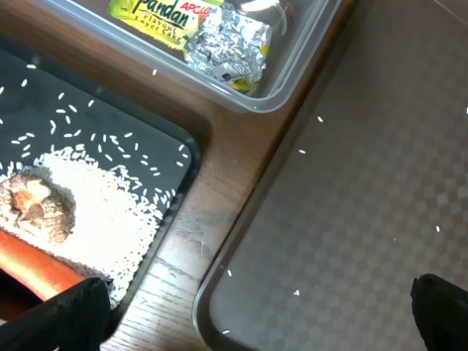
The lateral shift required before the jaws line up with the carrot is eight inches left.
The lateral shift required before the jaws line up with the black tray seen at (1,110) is eight inches left.
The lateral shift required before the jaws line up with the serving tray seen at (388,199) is five inches right.
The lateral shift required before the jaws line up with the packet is three inches left.
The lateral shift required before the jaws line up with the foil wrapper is one inch left.
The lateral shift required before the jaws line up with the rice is five inches left.
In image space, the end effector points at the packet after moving up.
